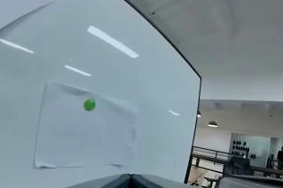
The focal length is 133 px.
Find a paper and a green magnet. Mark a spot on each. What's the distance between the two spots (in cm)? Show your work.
Paper: at (84, 138), depth ~ 34.4 cm
Green magnet: at (89, 105), depth ~ 35.4 cm
Offset across the image ~ 9.2 cm
Depth offset = 35.4 - 34.4 = 1.0 cm
Total distance = sqrt(offset across the image**2 + depth offset**2) = sqrt(9.2**2 + 1.0**2) = 9.3 cm
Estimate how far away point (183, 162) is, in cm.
77.4
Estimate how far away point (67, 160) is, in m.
0.308
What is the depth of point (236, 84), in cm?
242.8
